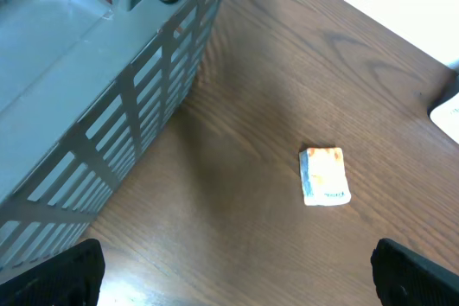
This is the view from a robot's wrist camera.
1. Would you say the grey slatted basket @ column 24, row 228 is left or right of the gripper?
Going by the photo, left.
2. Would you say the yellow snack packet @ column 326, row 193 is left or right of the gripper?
Going by the photo, right.
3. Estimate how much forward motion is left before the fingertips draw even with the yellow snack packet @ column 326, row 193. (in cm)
23.3 cm in the pointing direction.
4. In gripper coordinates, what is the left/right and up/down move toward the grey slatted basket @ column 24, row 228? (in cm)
It's 10.8 cm to the left and 2.4 cm down.
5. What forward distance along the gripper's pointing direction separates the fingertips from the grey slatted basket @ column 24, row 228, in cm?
The grey slatted basket @ column 24, row 228: 4.1 cm.
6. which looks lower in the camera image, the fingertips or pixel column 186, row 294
Pixel column 186, row 294 is lower in the camera image.
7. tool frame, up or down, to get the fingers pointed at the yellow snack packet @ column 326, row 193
In the gripper's frame, the vertical direction toward the yellow snack packet @ column 326, row 193 is down.
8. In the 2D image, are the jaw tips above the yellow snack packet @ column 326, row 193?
No.
